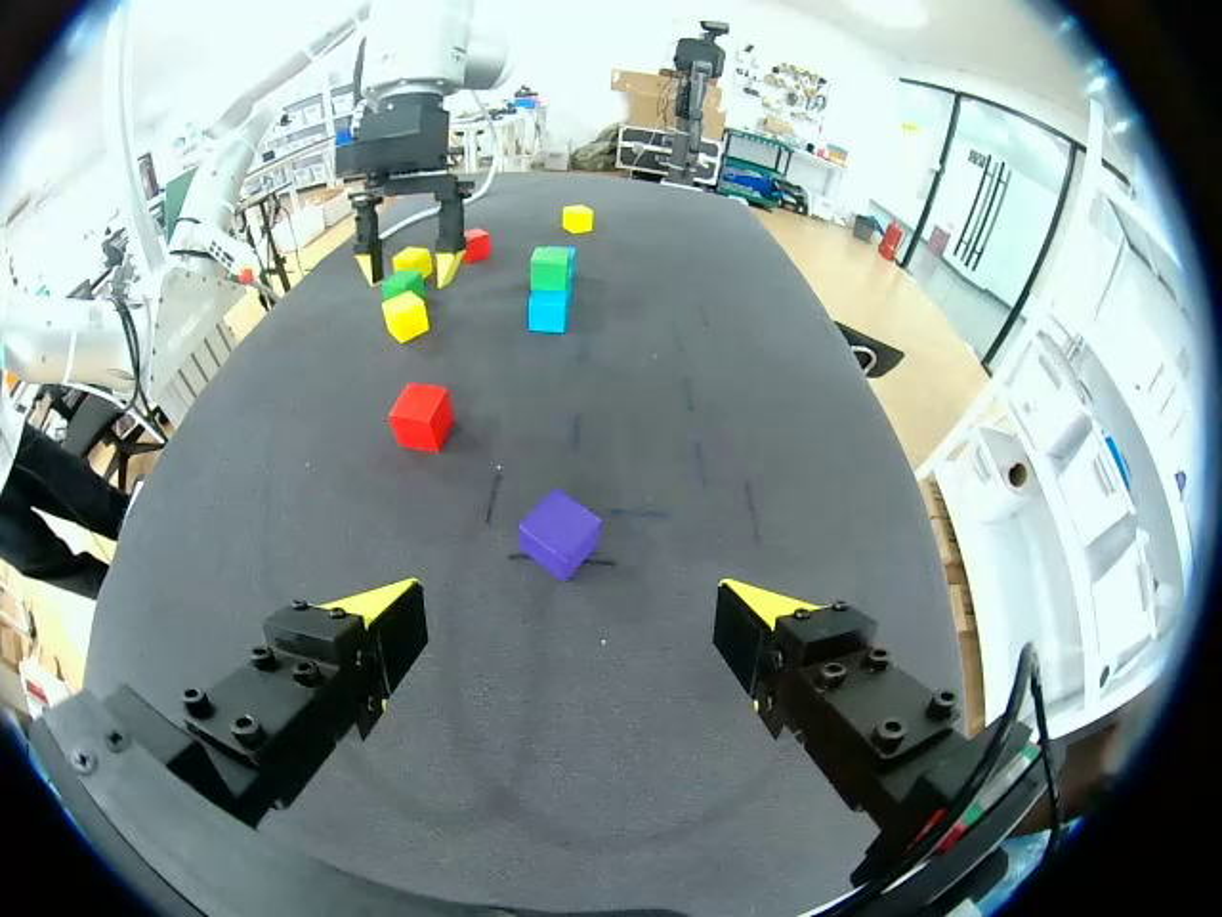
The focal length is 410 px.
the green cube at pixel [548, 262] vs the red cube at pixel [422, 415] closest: the red cube
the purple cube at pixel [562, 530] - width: 33 mm
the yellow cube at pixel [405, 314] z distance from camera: 305 mm
